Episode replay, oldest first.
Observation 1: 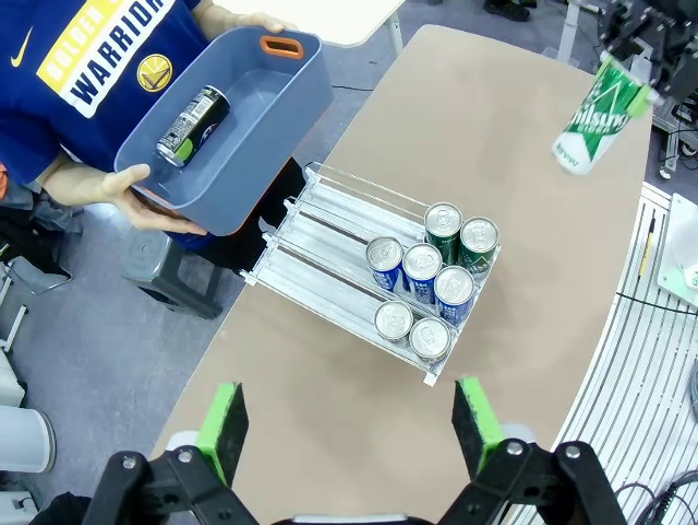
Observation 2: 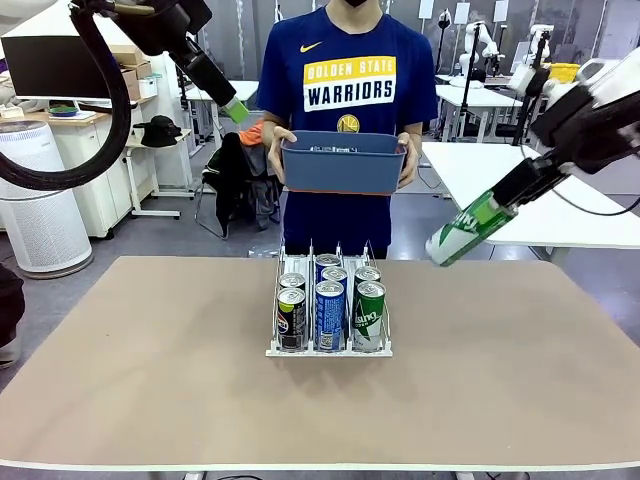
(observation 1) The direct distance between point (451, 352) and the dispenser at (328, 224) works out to 31.0 cm.
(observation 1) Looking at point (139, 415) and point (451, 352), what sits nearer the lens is point (451, 352).
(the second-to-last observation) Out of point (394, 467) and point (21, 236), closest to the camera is point (394, 467).
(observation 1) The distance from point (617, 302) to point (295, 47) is 75.6 cm.
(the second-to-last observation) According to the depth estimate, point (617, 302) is 66.8 cm from the camera.
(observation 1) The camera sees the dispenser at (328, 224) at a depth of 70.7 cm.
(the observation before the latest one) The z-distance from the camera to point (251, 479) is 58.8 cm.
